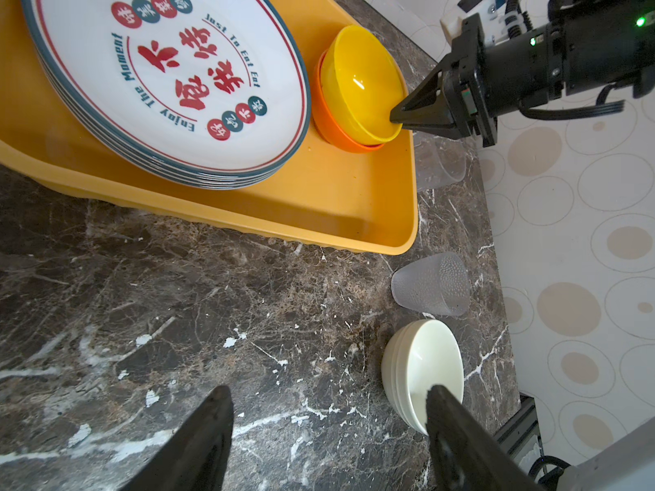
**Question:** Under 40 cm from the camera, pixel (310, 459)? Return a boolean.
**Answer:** True

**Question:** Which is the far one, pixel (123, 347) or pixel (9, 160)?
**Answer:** Pixel (123, 347)

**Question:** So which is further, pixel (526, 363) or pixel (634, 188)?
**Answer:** Pixel (526, 363)

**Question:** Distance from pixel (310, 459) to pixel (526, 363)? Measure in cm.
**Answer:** 59.8 cm

